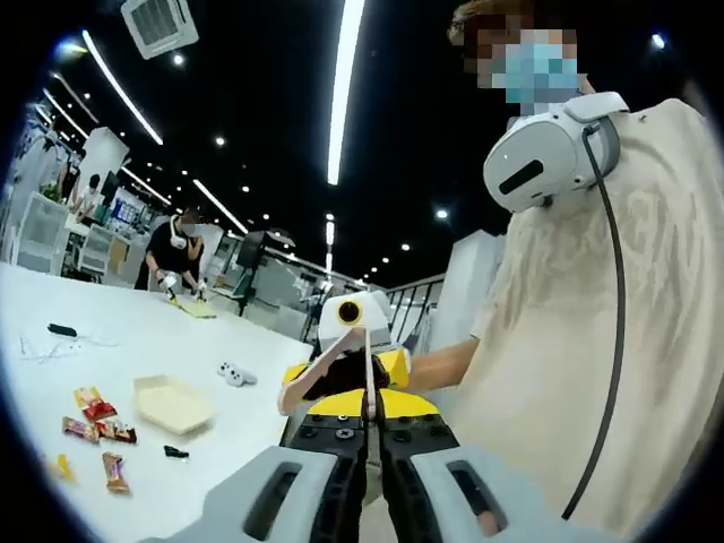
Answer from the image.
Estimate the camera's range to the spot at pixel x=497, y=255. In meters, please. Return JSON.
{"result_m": 2.545}
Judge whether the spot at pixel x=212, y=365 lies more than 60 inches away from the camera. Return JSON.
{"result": false}
